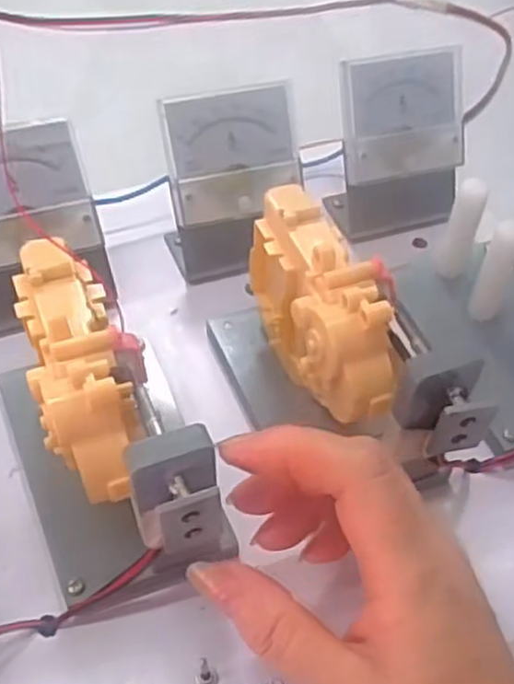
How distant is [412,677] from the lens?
0.657 ft

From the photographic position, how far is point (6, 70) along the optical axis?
641mm

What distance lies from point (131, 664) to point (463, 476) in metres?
0.163

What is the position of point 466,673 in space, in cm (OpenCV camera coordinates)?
(6.2, 9.8, 19.8)

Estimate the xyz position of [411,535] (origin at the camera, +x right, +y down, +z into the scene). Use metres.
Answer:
(0.046, 0.058, 0.209)

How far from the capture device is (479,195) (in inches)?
13.96

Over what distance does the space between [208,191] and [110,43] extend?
349 mm

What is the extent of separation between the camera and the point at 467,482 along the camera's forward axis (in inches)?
12.36

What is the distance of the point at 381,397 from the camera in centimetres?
27.4

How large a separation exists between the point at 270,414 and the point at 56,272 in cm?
11.1

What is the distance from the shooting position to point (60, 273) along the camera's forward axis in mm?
277

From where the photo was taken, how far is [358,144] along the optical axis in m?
0.390

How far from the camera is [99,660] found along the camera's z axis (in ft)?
0.837

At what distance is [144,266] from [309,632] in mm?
240

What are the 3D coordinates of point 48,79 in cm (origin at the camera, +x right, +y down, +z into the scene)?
(-16.5, -20.0, 64.8)

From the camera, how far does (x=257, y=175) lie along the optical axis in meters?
0.378
